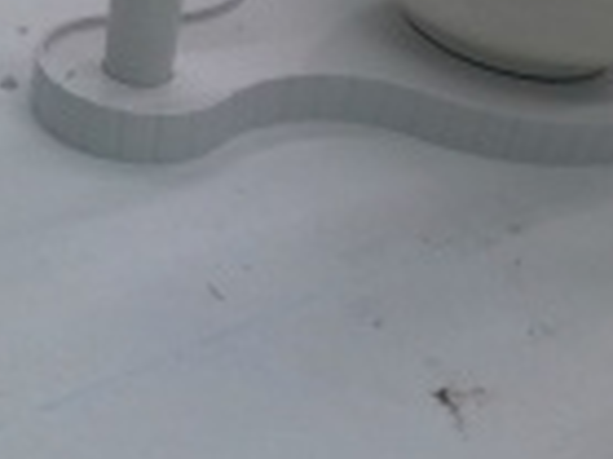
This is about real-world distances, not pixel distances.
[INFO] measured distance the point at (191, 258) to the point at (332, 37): 115 millimeters.
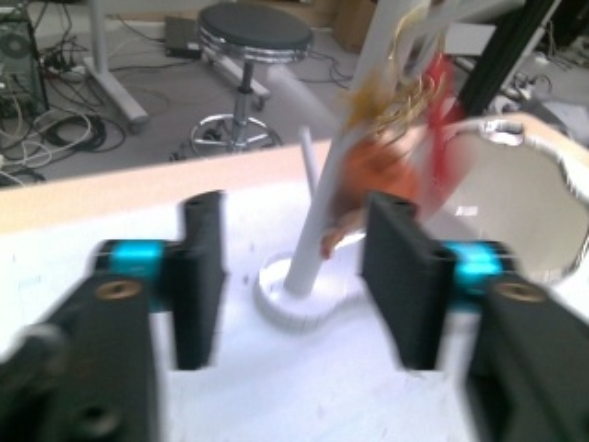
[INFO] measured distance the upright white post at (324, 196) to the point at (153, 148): 1309 millimeters.
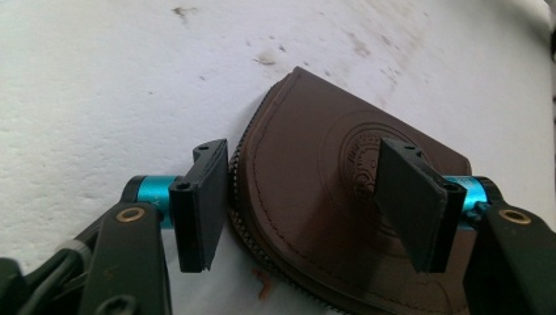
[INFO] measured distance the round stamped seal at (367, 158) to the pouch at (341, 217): 34 millimeters.
